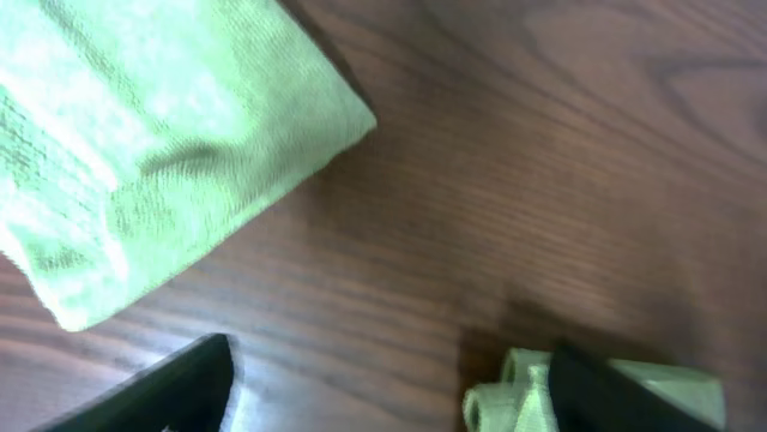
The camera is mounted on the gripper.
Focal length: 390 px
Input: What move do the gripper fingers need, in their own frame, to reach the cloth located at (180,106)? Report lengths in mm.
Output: Left: 86 mm, then up: 42 mm, then forward: 95 mm
